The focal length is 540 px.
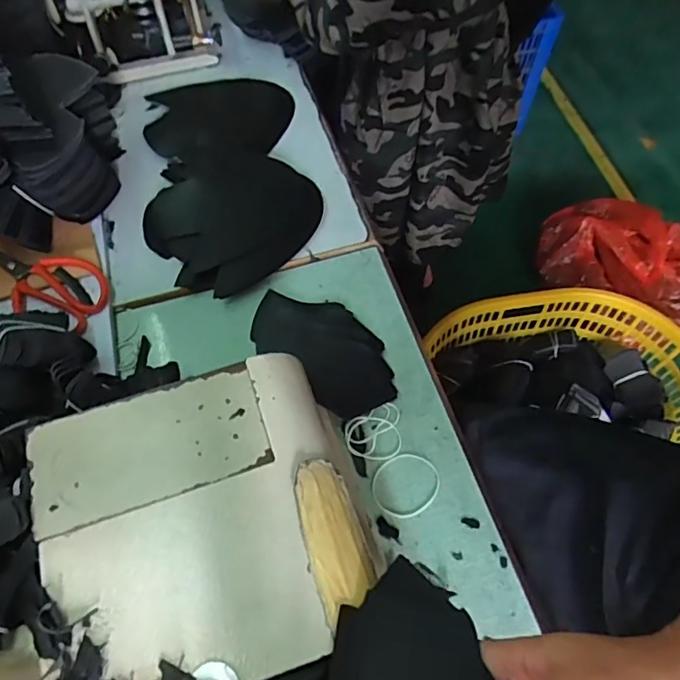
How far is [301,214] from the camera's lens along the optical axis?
63.5 cm

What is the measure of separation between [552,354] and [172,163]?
0.901m

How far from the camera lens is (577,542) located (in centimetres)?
51.7

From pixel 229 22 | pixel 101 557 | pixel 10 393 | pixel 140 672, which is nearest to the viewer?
pixel 140 672

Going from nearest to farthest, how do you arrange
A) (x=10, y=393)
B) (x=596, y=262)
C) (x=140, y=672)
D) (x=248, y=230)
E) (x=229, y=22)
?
(x=140, y=672)
(x=10, y=393)
(x=248, y=230)
(x=229, y=22)
(x=596, y=262)

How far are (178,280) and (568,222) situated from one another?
1.100 m

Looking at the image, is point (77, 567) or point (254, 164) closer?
point (77, 567)

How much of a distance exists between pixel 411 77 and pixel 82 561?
2.169 feet

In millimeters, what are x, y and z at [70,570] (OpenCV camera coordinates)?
(-186, 159, 363)

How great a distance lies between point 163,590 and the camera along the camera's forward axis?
0.356 m

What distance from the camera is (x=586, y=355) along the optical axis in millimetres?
1191

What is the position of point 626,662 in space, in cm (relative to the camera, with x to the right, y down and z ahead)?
(14.1, 15.9, 26.8)

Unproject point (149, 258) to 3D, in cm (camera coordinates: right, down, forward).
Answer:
(-23.1, -9.8, 64.5)

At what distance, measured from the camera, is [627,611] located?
1.507 ft

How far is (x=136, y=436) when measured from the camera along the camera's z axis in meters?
0.407

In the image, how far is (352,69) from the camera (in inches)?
32.32

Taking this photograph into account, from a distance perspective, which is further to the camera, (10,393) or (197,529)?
(10,393)

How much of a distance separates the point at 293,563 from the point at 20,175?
50.3cm

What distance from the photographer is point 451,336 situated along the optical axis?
1174 mm

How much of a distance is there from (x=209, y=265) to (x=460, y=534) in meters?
0.398

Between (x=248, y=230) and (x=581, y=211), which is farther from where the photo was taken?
(x=581, y=211)

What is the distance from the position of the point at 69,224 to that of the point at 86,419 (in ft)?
1.180

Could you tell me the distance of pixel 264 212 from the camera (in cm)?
62.3
